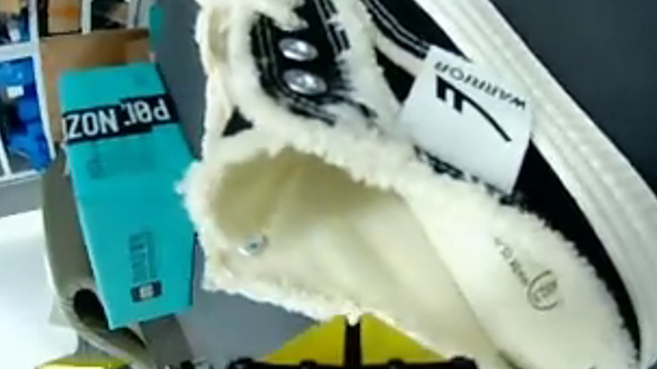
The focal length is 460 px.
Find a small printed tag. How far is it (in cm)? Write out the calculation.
Position in the image: (462, 116)
Edge pixels: (413, 90), (525, 146)
Apparent span = √((525 − 413)² + (146 − 90)²) = 125 px
Actual span ≈ 3.4 cm
Depth = focal length × actual span ÷ apparent span = 460 × 3.4 ÷ 125 = 12.5 cm
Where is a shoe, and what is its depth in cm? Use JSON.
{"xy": [395, 170], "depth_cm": 9.9}
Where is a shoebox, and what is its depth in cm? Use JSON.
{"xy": [126, 144], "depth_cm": 47.8}
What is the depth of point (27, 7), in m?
2.163
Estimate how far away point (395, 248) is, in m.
0.154
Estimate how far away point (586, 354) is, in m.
0.100
